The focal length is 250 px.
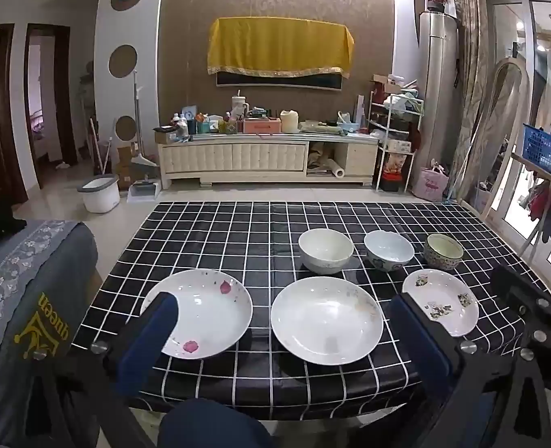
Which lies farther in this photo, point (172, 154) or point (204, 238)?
point (172, 154)

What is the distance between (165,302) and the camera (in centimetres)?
10.0

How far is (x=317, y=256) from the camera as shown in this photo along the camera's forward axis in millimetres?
525

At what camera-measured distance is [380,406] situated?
286mm

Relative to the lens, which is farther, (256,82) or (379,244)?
(256,82)

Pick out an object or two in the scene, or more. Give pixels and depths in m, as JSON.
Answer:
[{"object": "far-row bowls", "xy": [326, 250], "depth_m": 0.529}, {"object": "near-row plates", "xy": [327, 319], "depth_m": 0.389}]

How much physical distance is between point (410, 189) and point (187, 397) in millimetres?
2237

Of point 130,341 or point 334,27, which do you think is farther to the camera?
point 334,27

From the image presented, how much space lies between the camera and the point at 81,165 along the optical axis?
2527 mm

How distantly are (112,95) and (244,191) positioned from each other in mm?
1575

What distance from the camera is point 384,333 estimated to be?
0.363 meters

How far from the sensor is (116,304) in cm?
38.7

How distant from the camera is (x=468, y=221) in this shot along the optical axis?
704mm

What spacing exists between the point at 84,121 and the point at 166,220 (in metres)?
3.332

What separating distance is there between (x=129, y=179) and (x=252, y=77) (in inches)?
51.66

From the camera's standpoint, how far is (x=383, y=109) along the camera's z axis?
1.758 meters

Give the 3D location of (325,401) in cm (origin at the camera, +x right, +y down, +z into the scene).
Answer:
(6.6, 24.3, 27.2)

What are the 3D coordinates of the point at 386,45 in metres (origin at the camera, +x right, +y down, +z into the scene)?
(1.001, -1.616, 1.653)
